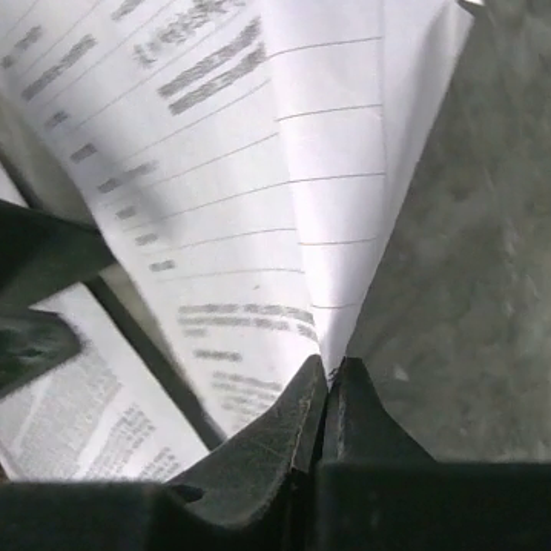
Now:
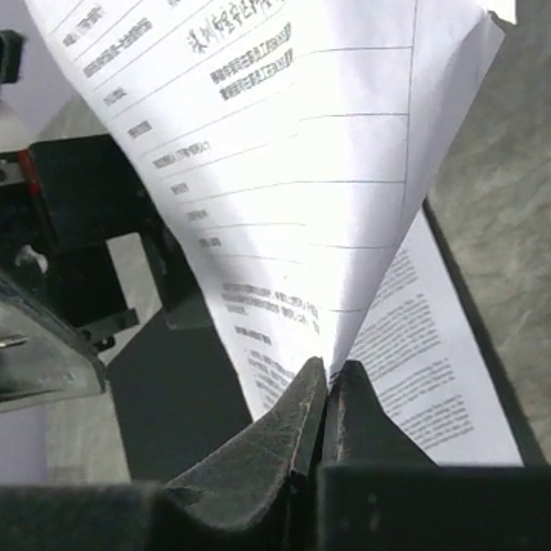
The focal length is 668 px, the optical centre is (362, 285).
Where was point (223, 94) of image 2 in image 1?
moved
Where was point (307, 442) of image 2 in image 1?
on the gripper
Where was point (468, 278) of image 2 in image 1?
[116, 291]
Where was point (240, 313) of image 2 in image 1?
moved
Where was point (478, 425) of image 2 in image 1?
hidden
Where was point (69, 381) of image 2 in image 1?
moved
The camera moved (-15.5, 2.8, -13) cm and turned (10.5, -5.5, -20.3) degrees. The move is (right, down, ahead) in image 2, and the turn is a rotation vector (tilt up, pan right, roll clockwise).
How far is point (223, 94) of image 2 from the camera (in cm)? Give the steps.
Match in image 1: it moved, so can't triangulate
Depth ~ 21.5 cm
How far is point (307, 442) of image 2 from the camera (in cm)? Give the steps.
Match in image 1: it moves with the camera, so can't triangulate
Depth ~ 9.6 cm
